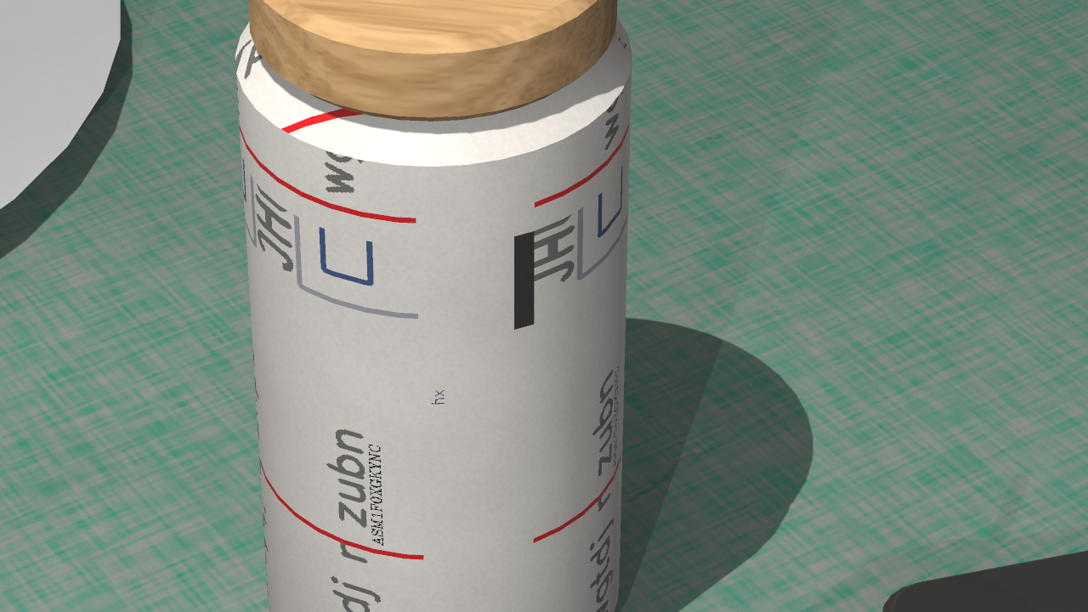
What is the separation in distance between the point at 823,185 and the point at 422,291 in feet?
0.654

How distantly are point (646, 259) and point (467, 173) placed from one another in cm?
17.8

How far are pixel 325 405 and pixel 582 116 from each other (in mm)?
64

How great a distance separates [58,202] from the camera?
2.236 ft

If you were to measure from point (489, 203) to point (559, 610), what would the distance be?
0.088m

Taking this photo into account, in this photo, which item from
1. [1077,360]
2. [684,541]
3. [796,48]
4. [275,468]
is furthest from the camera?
[796,48]

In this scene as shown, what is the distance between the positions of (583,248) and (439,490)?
1.84 inches

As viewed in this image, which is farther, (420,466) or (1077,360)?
(1077,360)

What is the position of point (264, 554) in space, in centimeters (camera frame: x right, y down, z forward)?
(-5.0, 4.4, 59.5)

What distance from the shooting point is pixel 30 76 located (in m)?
0.696

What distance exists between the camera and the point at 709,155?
696 millimetres

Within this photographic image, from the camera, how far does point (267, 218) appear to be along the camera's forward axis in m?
0.513

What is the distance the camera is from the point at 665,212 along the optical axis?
0.680m

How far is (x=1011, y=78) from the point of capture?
2.362ft

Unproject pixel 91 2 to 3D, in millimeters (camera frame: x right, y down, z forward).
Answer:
(-97, -65, 716)

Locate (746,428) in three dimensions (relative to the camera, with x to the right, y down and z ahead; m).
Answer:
(0.038, 0.023, 0.624)

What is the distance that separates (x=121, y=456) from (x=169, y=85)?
12.5 centimetres

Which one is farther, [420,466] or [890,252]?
[890,252]

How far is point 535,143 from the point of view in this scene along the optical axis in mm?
494

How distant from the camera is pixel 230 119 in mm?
706

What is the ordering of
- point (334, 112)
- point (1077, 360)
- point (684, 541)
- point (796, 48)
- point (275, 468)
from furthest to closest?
point (796, 48)
point (1077, 360)
point (684, 541)
point (275, 468)
point (334, 112)

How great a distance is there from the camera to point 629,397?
631 millimetres
